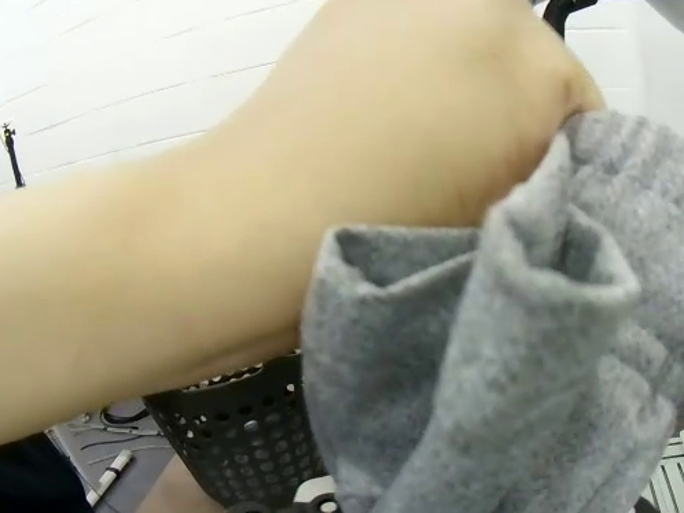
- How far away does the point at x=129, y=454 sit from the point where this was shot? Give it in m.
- It's 1.79 metres away.
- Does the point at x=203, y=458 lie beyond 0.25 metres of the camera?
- yes
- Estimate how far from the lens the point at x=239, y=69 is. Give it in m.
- Somewhere near 1.59 metres.
